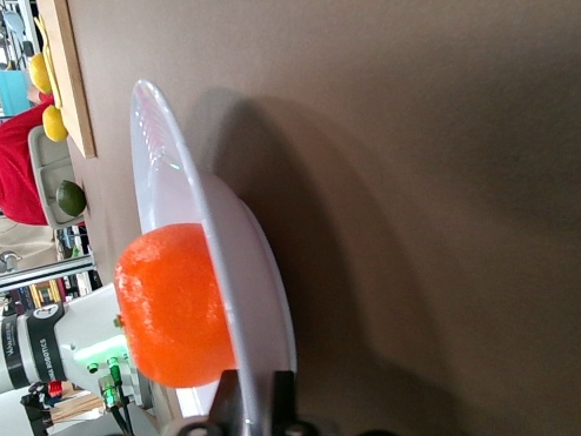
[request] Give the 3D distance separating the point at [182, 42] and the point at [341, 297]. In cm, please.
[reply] Roughly 16.9 centimeters.
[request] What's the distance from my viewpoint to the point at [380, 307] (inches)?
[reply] Roughly 5.5 inches.
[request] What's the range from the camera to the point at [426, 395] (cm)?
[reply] Roughly 13.0 centimeters.
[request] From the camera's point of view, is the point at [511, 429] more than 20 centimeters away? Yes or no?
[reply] No.
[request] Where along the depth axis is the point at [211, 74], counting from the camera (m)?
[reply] Roughly 0.221 meters.
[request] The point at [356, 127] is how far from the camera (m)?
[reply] Roughly 0.134 meters.
